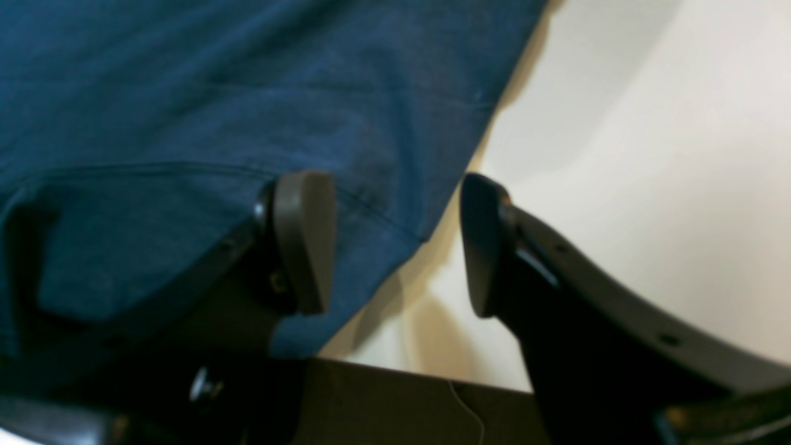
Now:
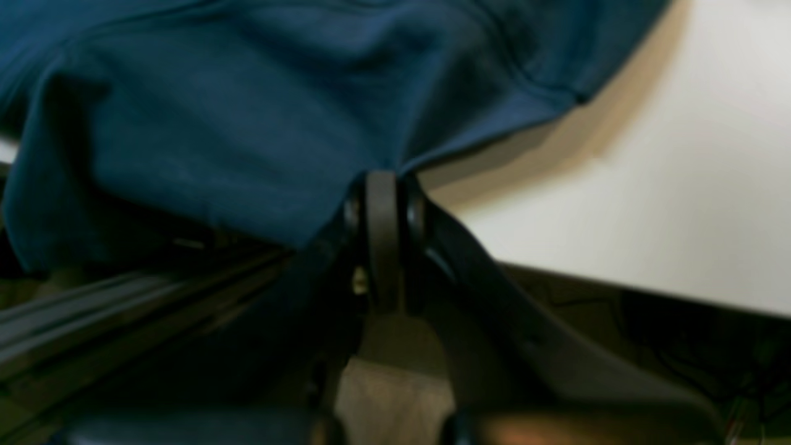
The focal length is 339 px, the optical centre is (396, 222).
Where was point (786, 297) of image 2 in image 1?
hidden
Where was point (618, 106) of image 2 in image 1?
[430, 260]
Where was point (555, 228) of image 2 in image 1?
[395, 343]
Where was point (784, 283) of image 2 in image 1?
hidden
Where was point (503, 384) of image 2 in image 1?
on the gripper
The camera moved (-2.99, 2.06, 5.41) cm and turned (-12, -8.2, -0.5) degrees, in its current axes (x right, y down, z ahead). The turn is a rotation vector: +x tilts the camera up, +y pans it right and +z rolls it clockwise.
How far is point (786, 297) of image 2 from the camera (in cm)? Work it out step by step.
Same point in image 1: hidden, so can't triangulate
Depth by eye ≈ 10.8 cm
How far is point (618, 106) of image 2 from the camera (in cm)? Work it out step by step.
Same point in image 1: (430, 260)
Lens distortion: small
With the camera's turn undone = (430, 260) rotated by (12, 8.2, 0.5) degrees = (480, 189)
Shift in x = 480 − 618 = -138 px
Pixels from centre = 480 − 396 = 84 px
Depth = (focal length × move right − pixels from centre × move ahead) / shift = (339 × (-2.99) − 84 × 5.41) / (-138) = (-1013.61 − 454.44) / (-138) = -1468.05 / (-138) = 10.6 cm
